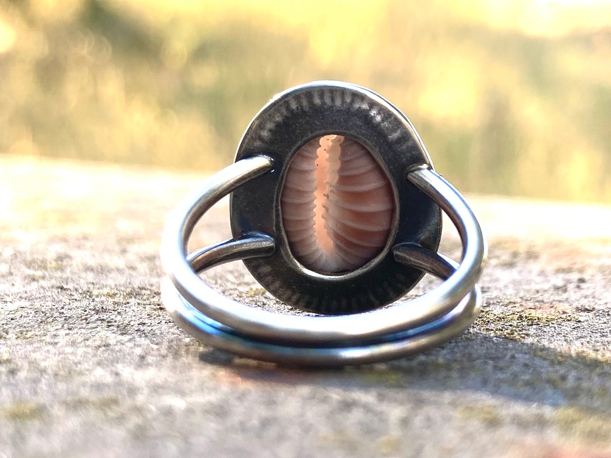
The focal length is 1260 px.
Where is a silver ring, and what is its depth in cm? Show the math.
Pixel: (348, 231)
Edge pixels: (164, 264), (472, 212)
Size in pixels = √((472 - 164)² + (264 - 212)²) = 312 px
True size ≈ 2.1 cm
Depth = focal length × true size / size in pixels = 1260 × 2.1 / 312 = 8.5 cm
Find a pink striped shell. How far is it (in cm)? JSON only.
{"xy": [336, 205], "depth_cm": 8.7}
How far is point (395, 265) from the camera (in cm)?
8.7
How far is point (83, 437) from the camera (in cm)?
7.0
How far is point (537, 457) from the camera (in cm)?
6.8
